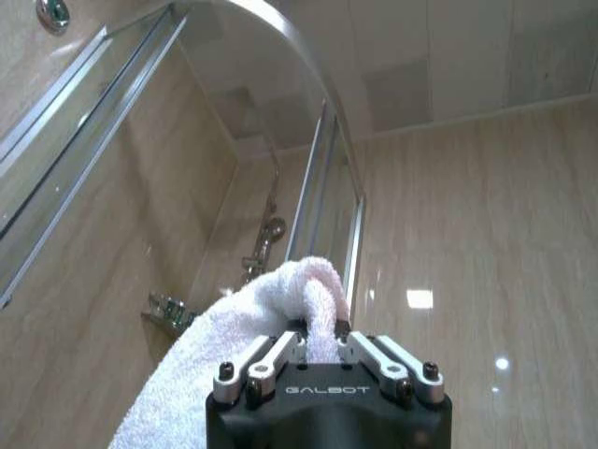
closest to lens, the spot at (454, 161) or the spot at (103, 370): the spot at (103, 370)
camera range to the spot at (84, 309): 1.08 metres
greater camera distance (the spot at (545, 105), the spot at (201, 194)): the spot at (201, 194)
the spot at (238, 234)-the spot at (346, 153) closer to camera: the spot at (346, 153)
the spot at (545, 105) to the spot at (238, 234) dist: 1.45 metres
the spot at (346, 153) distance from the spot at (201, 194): 0.80 metres
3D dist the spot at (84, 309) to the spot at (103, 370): 0.20 metres
